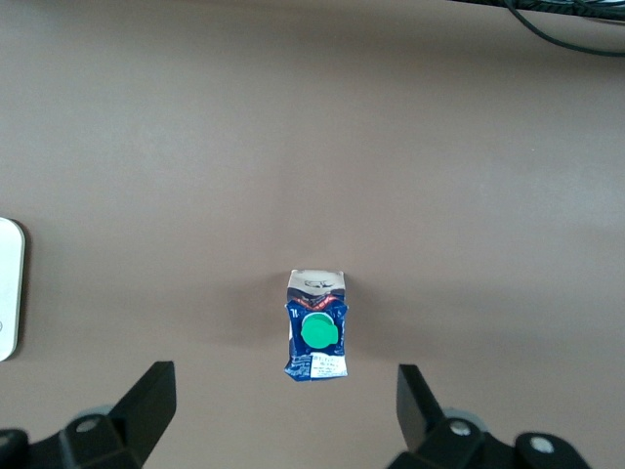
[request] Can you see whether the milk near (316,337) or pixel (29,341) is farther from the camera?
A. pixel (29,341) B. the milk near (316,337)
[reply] A. pixel (29,341)
